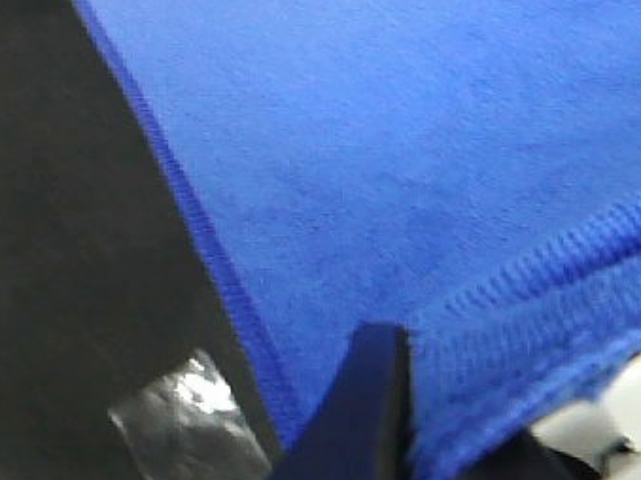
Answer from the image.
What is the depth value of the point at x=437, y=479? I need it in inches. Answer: 3.4
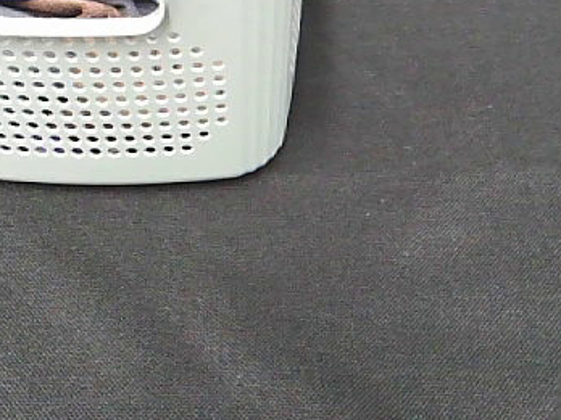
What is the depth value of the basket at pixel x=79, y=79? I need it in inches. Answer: 15.6
